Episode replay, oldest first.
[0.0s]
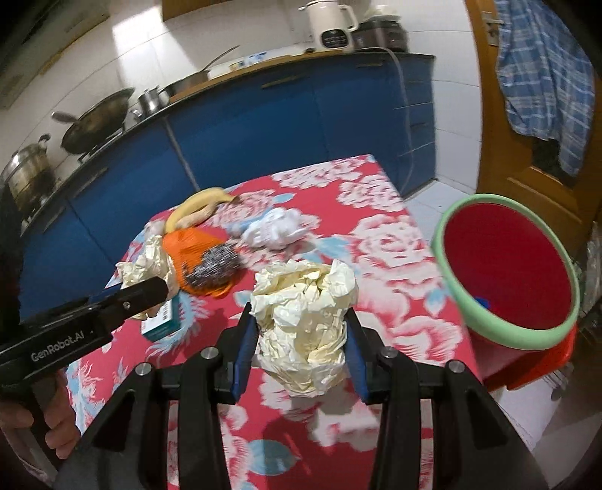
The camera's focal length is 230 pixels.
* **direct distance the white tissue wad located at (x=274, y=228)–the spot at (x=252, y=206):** 6.2 inches.
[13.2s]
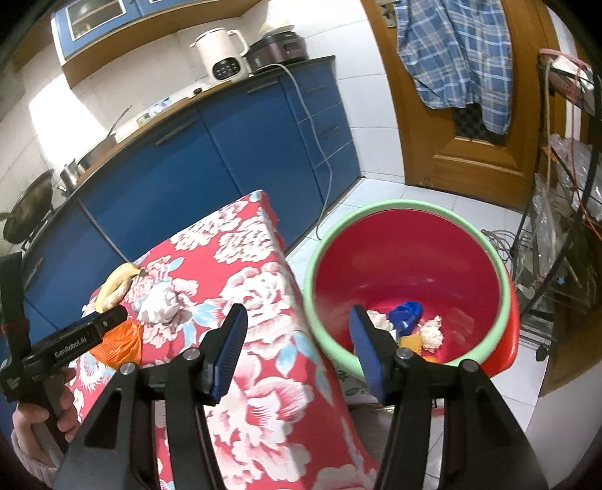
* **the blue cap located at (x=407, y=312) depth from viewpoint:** 16.2 inches.
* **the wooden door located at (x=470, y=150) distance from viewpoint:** 30.8 inches.
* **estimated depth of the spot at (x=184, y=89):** 35.7 inches.
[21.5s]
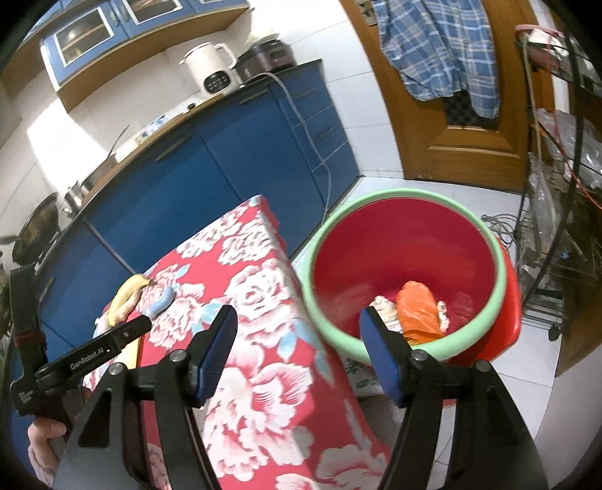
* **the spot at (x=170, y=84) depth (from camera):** 34.9 inches.
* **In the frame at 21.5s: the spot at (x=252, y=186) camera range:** 34.3 inches.
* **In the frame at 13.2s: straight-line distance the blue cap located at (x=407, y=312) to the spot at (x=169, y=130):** 31.5 inches.
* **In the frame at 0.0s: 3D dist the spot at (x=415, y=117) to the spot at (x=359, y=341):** 47.4 inches.
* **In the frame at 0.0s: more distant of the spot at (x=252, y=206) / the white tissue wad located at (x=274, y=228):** The spot at (x=252, y=206).
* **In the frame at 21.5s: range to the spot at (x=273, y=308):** 9.5 inches.
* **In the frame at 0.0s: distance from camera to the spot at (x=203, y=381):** 2.3 inches.
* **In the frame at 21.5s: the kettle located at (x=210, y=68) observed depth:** 27.1 inches.
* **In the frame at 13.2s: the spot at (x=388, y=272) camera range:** 15.2 inches.
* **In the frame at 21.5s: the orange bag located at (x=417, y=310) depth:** 14.0 inches.
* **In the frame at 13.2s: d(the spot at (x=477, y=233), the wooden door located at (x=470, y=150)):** 35.5 inches.
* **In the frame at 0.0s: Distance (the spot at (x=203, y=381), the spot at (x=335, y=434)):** 4.8 inches.
